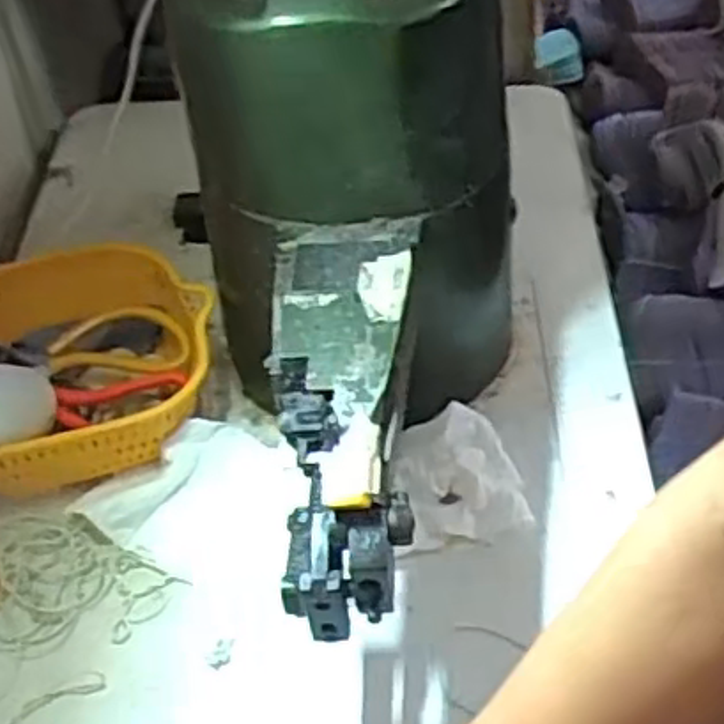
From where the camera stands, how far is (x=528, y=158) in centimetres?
116.0

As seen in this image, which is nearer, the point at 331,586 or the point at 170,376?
the point at 331,586

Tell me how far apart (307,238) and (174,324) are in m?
0.185

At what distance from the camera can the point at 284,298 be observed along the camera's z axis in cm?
59.4

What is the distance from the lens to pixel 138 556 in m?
0.689

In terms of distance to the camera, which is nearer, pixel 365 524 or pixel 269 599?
pixel 365 524

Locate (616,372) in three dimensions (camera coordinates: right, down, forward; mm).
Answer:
(200, 8, 773)

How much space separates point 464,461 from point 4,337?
0.384 meters

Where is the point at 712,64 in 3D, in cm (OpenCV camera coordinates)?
(66.6, -56.3, 189.9)

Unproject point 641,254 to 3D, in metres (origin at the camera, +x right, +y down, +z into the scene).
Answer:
(0.483, -0.186, 1.714)

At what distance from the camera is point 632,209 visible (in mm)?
1717

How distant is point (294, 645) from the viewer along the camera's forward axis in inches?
25.09

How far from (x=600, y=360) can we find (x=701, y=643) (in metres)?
0.459

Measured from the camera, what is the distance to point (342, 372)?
0.546m

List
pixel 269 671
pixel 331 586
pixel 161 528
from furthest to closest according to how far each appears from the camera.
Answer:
1. pixel 161 528
2. pixel 269 671
3. pixel 331 586

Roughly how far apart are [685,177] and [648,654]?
1462 millimetres

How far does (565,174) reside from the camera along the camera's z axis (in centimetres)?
117.7

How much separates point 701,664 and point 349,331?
291mm

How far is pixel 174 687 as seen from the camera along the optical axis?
622 mm

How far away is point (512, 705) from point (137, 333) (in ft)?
1.748

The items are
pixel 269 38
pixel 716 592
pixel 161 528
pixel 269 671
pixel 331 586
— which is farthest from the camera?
pixel 161 528

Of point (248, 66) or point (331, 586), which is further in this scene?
point (248, 66)

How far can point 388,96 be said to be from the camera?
22.94 inches
